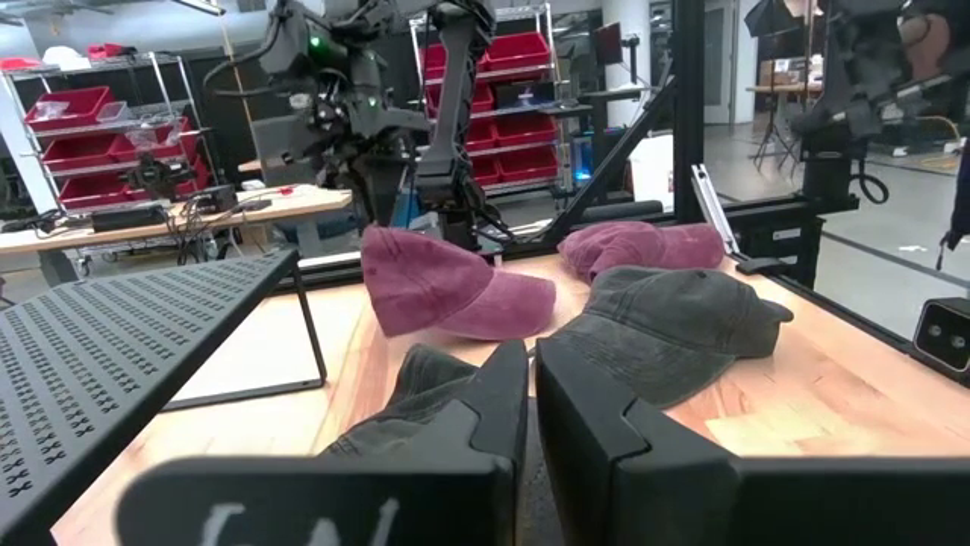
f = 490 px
Would you agree or disagree that, from the camera's view, the maroon hat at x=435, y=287 is not on the gripper's left?
A) agree B) disagree
=> B)
Suppose the picture is rotated 180 degrees. Which side of the gripper would the maroon hat then be on, right or left?
A) right B) left
=> A)
